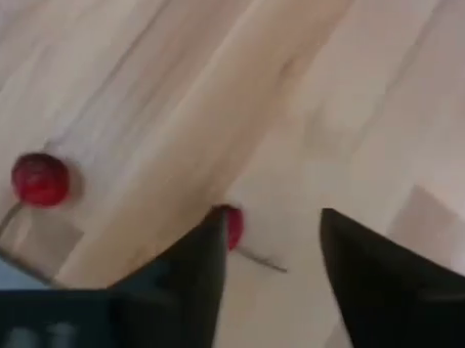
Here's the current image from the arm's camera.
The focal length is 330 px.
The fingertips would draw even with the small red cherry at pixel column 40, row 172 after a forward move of 1.1 inches.
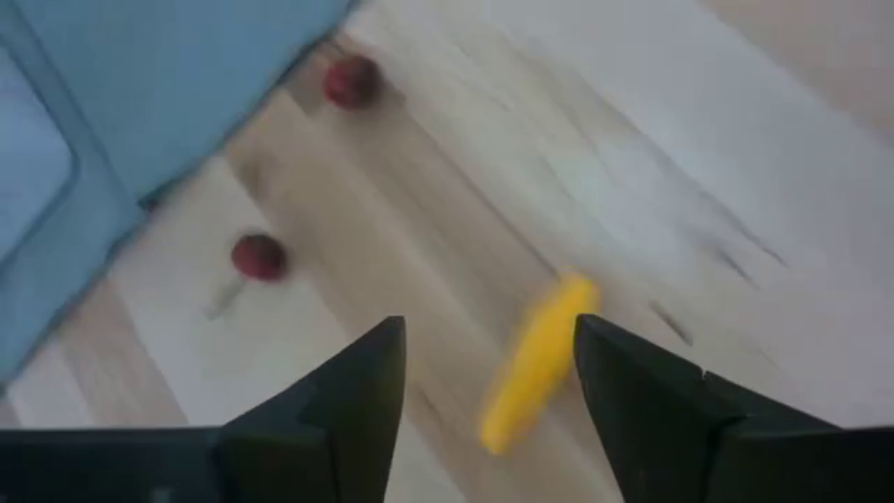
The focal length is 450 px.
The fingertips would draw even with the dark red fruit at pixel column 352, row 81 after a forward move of 3.8 inches.
